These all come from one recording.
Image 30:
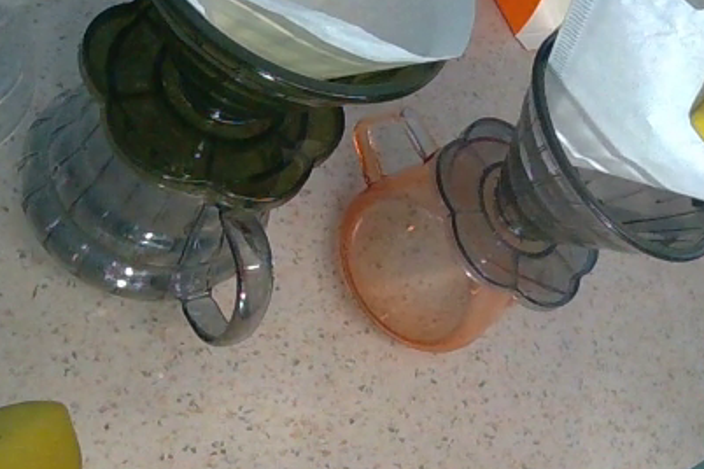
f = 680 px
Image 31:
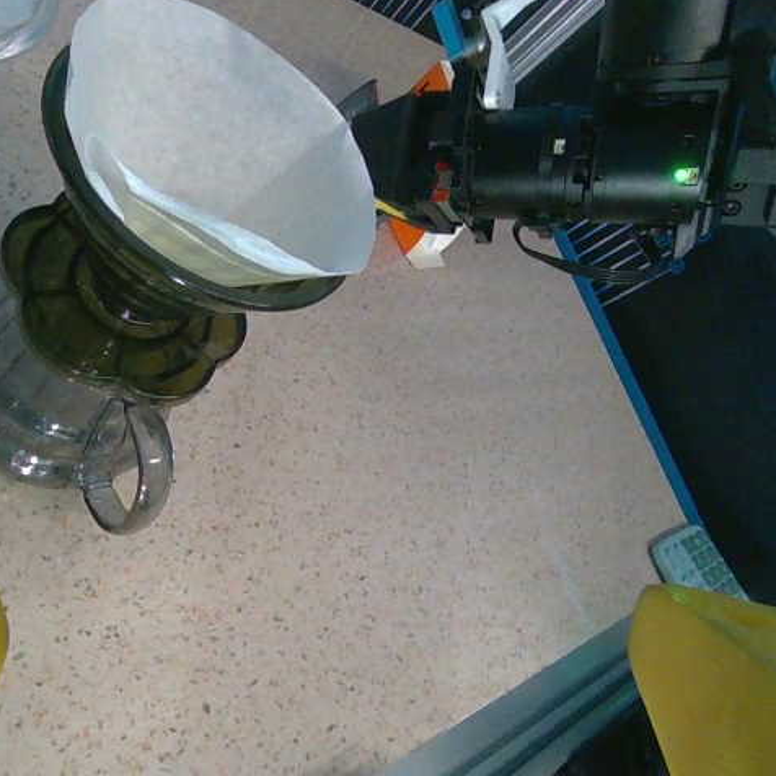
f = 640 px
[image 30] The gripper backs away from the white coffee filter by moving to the left.
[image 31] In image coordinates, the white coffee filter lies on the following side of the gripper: left.
